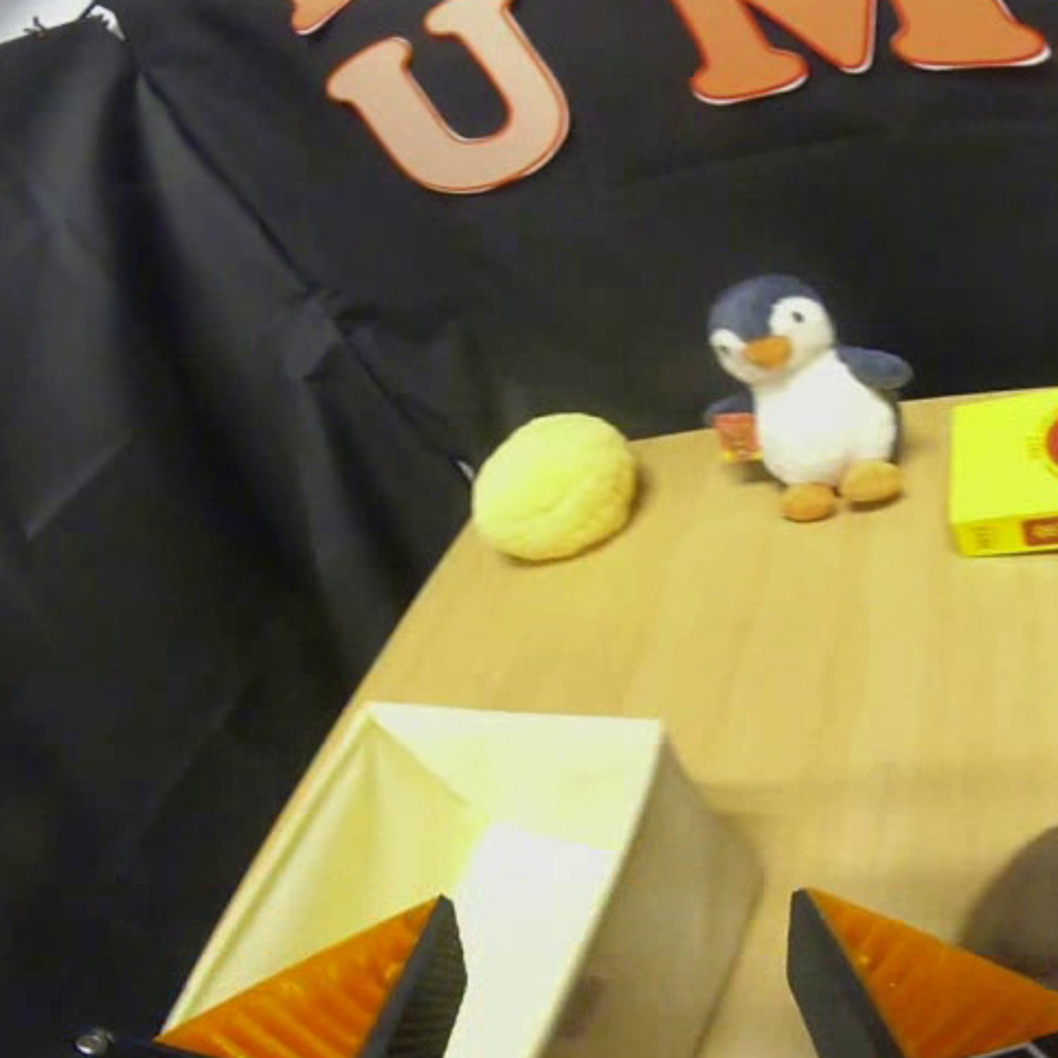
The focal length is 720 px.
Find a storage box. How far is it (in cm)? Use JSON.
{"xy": [525, 813], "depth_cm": 42.4}
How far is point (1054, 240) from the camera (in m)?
0.501
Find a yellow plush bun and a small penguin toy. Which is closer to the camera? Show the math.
Yellow plush bun: at (554, 490), depth ≈ 64.9 cm
Small penguin toy: at (817, 385), depth ≈ 53.9 cm
Compare the depths: 53.9 < 64.9
Closer: small penguin toy
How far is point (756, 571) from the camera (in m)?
0.572
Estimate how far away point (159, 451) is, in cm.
85.2
